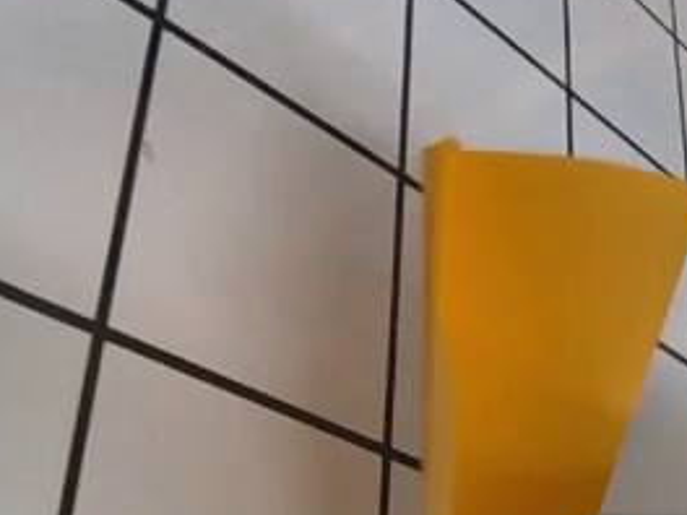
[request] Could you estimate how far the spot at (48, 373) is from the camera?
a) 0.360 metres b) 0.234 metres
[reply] b
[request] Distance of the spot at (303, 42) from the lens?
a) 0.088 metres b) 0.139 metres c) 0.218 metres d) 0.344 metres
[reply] d
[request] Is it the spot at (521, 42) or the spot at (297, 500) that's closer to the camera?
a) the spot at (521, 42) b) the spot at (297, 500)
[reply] b
